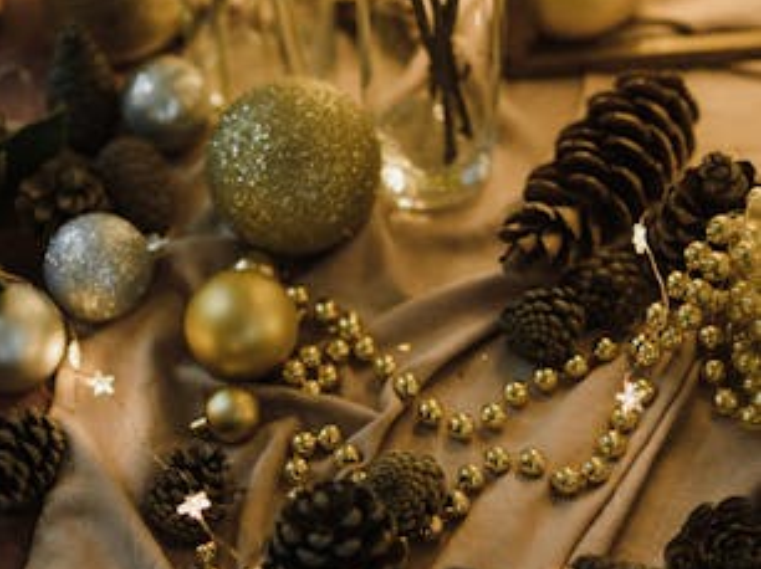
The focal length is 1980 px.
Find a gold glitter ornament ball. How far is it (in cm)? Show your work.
Pixel: (294, 167)
Opposite edges: (287, 80), (302, 254)
Size in the image = sqrt((302 - 287)^2 + (254 - 80)^2) = 175 px
Real size ≈ 7.4 cm
Distance = focal length * real size / size in the image = 1980 * 7.4 / 175 = 83.7 cm
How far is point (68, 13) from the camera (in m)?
0.972
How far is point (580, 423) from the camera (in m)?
0.793
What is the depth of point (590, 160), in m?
0.825
